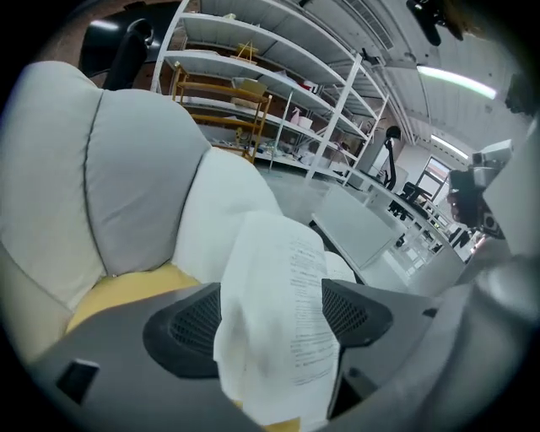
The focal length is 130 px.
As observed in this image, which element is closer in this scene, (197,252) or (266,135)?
(197,252)

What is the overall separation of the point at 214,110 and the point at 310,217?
5.490 feet

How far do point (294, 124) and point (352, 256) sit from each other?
144.1 centimetres

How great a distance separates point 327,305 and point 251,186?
0.22m

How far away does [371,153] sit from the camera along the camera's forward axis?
2.21m

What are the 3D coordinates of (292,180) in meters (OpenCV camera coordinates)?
(0.246, -0.458, 1.483)

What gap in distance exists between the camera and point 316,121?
71.17 inches

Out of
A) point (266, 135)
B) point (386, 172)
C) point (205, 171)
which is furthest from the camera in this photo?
point (266, 135)

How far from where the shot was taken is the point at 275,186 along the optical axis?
3.819 ft

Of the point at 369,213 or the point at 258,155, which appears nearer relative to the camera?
the point at 369,213

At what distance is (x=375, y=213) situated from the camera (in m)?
0.47

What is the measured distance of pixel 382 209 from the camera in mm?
613

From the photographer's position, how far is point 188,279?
17.8 cm

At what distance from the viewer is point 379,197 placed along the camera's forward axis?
50.4 cm

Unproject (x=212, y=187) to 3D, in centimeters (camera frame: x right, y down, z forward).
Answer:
(-10.2, -5.2, 20.4)

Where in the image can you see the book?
[287,278]

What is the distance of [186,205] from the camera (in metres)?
0.19

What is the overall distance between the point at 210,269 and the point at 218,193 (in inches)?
4.84
